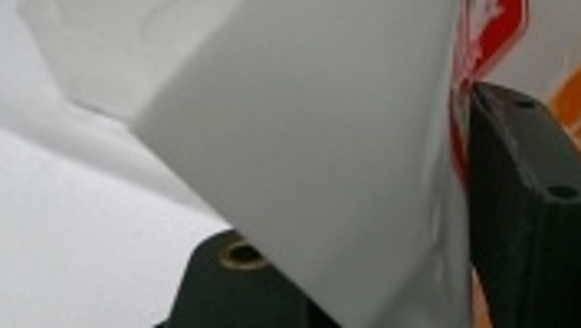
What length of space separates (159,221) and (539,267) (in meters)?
0.23

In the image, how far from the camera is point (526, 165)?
0.256ft

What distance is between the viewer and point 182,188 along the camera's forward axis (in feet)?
0.99

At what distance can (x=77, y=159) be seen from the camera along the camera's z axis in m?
0.33

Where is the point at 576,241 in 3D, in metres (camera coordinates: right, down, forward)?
(0.030, 0.008, 0.073)

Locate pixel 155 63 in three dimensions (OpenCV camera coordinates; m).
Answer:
(-0.054, -0.041, 0.292)

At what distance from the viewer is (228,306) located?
0.07 m

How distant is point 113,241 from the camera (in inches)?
11.12

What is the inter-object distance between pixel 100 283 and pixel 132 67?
0.301 ft

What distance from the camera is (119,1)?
0.35m

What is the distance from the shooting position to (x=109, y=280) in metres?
0.27

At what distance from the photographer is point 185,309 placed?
0.230 ft

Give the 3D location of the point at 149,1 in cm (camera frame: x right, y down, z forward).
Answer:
(-7.0, -8.2, 36.2)

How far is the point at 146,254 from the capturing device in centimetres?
27.5
